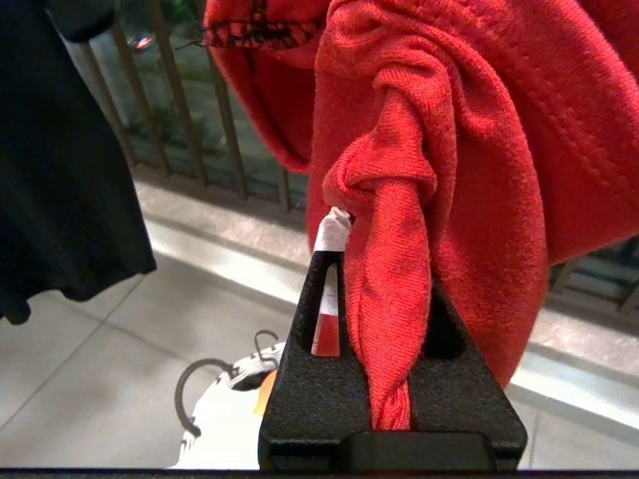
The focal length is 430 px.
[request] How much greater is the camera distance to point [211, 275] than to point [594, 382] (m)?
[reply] Roughly 0.418 m.
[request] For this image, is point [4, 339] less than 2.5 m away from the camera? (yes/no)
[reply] Yes.
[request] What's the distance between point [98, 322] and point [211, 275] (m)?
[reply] Roughly 0.342 m.
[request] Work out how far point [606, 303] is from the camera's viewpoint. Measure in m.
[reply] Roughly 0.843 m.
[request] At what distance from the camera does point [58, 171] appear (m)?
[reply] Roughly 0.559 m.
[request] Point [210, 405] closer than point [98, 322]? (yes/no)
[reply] Yes.
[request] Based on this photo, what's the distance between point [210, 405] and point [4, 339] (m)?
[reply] Roughly 0.848 m.
